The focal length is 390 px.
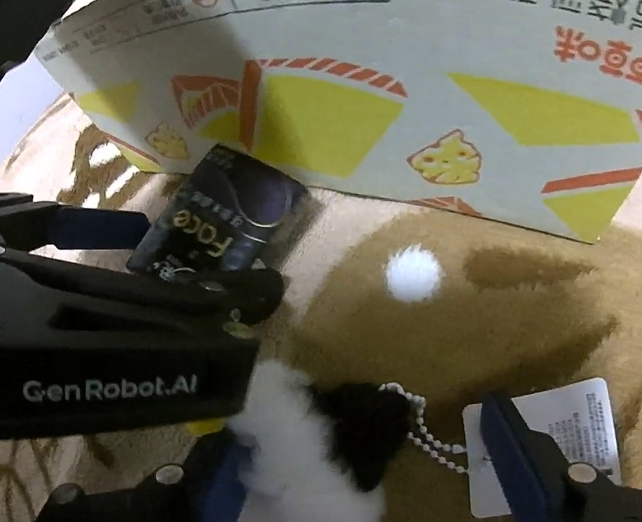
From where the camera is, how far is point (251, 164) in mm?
136

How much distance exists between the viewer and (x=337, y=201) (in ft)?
0.52

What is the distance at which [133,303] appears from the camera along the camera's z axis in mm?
78

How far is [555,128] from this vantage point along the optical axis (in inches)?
3.40

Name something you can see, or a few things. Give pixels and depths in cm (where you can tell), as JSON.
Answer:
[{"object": "white tag", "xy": [558, 438]}, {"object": "open cardboard box", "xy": [377, 88], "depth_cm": 9.9}]

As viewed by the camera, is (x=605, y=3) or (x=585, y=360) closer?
(x=605, y=3)

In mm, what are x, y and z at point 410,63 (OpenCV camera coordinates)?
(21, -50, 87)

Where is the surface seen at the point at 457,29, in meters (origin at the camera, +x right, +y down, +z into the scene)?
(0.028, -0.053, 0.073)

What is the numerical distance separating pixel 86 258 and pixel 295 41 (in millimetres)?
165

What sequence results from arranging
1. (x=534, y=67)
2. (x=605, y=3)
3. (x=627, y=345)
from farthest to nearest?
(x=627, y=345)
(x=534, y=67)
(x=605, y=3)

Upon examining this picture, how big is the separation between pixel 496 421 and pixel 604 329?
5.6cm

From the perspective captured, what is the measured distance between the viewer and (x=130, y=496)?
6.5 centimetres

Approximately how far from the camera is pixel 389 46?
0.08m

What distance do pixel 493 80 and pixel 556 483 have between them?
0.313 feet

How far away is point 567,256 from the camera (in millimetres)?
121

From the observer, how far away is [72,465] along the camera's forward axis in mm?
132

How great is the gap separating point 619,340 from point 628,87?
8.5cm

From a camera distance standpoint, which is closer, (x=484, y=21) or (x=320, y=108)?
(x=484, y=21)
